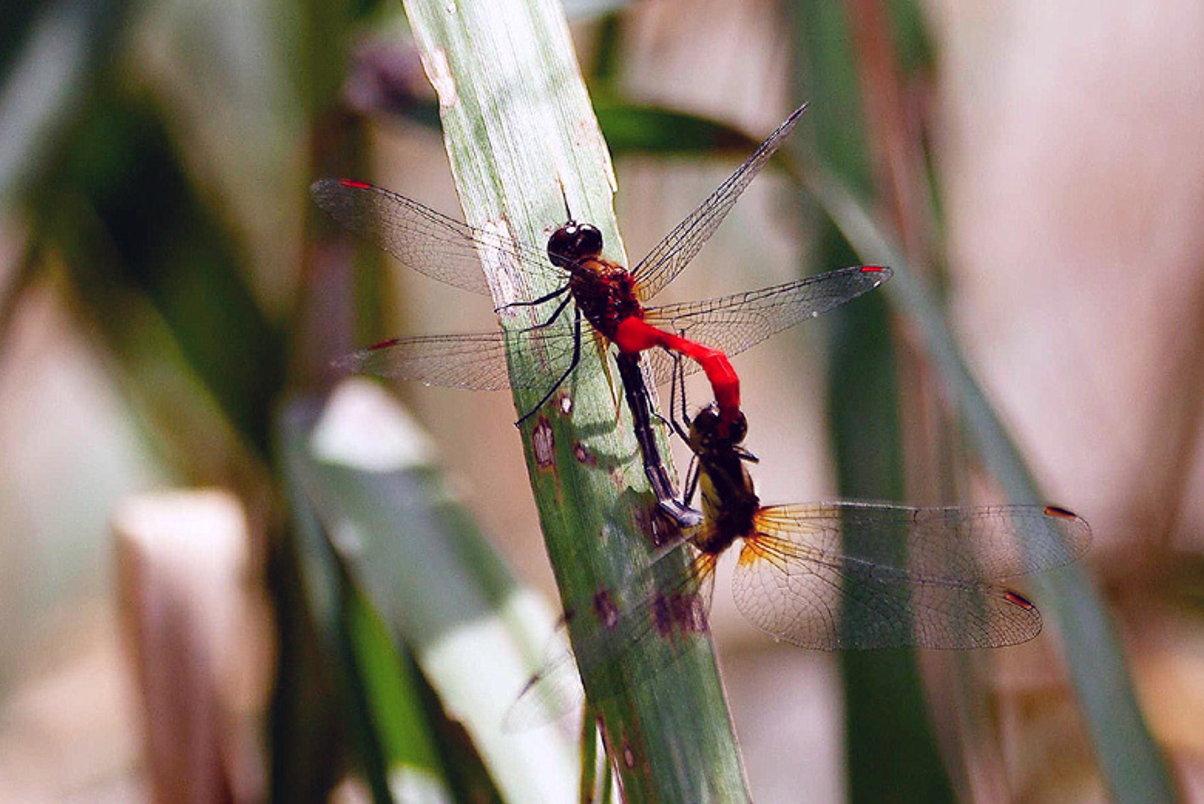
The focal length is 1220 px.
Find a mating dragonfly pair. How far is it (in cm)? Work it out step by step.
Pixel: (781, 545)
Endpoints: (324, 181), (1028, 638)
Apparent span = sqrt((1028 - 324)^2 + (638 - 181)^2) = 839 px
Real span: about 6.5 cm
Depth = focal length * real span / apparent span = 1220 * 6.5 / 839 = 9.5 cm
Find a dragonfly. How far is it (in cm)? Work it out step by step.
Pixel: (821, 576)
Endpoints: (576, 613), (1090, 539)
Apparent span = sqrt((1090 - 576)^2 + (613 - 539)^2) = 519 px
Real span: about 4.0 cm
Depth = focal length * real span / apparent span = 1220 * 4.0 / 519 = 9.4 cm
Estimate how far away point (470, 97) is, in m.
0.084
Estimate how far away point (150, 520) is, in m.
0.111
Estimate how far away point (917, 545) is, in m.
0.095
